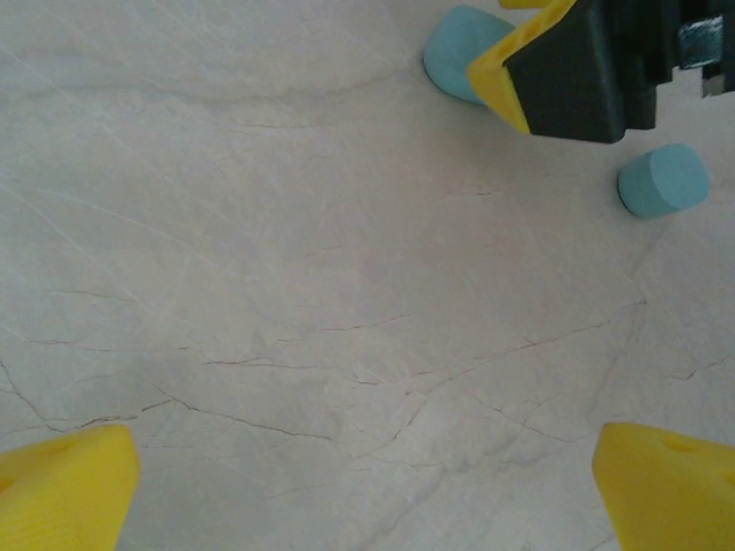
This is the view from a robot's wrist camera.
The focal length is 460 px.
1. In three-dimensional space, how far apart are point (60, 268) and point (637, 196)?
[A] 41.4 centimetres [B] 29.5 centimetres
[B] 29.5 centimetres
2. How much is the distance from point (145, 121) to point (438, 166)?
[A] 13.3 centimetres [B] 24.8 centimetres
[A] 13.3 centimetres
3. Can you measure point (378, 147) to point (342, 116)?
2.2 centimetres
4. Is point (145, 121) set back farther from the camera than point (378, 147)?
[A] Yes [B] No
[B] No
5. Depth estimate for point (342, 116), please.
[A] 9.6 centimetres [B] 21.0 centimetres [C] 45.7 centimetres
[B] 21.0 centimetres
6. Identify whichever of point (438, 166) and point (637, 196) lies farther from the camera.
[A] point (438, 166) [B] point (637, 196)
[B] point (637, 196)
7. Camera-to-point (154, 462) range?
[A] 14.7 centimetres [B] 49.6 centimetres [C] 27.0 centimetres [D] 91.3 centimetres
[A] 14.7 centimetres
